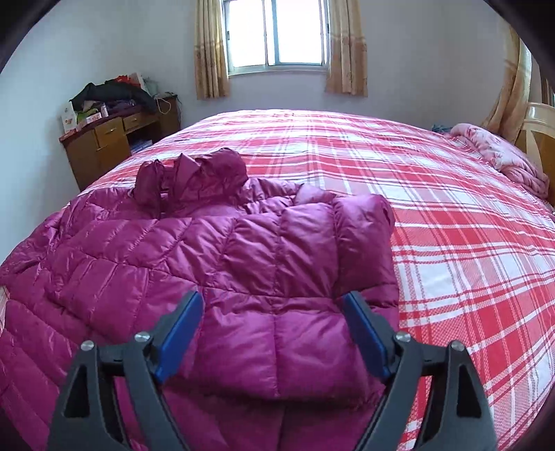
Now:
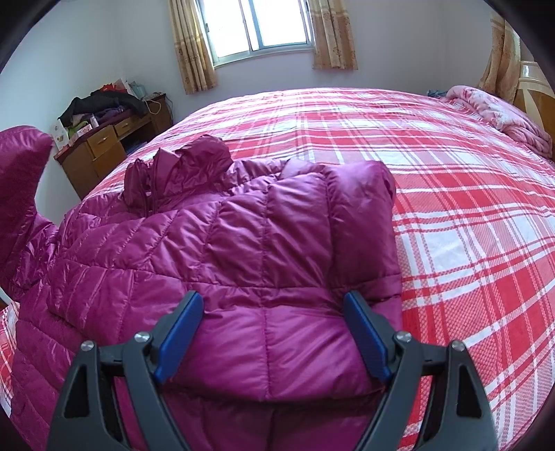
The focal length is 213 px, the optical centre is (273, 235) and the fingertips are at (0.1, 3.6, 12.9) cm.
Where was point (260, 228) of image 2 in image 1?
[274, 245]
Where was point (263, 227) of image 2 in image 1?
[277, 244]
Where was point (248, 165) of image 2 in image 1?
[264, 184]
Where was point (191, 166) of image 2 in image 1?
[210, 176]
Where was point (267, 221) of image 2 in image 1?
[280, 239]
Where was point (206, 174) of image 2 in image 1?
[222, 186]
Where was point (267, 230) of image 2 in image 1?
[280, 247]
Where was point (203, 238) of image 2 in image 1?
[220, 249]
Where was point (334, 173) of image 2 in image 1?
[341, 203]
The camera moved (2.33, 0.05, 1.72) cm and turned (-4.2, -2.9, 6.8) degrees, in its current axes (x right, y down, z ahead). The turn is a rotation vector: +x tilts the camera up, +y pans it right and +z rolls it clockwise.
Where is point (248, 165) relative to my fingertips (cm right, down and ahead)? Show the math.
In image 1: (264, 184)
Lens distortion: small
With the camera's turn undone = (264, 184) rotated by (4.2, 2.9, -6.8) degrees = (268, 168)
Parallax in x = 268 - 248 = 20 px
Pixels from centre = 268 - 273 = -5 px
Depth = (focal length * move right - pixels from centre * move ahead) / parallax = (213 * 2.33 - (-5) * 1.72) / 20 = (496.29 - (-8.6)) / 20 = 504.89 / 20 = 25.2 cm
Right of the camera ≈ -3.2 cm
Down from the camera ≈ -8.6 cm
From the fingertips = (right, down, depth) - fingertips = (-3.2, -8.6, 25.2) - (0.1, 3.6, 12.9) = (-3.3, -12.2, 12.3) cm
Is that point where the fingertips would close? no
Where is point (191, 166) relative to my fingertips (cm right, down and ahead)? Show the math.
In image 1: (210, 176)
Lens distortion: too large to triangulate
Estimated depth ≈ 24.8 cm
Right of the camera ≈ -10.5 cm
Down from the camera ≈ -8.8 cm
From the fingertips = (right, down, depth) - fingertips = (-10.5, -8.8, 24.8) - (0.1, 3.6, 12.9) = (-10.6, -12.4, 11.9) cm
Is that point where the fingertips would close? no
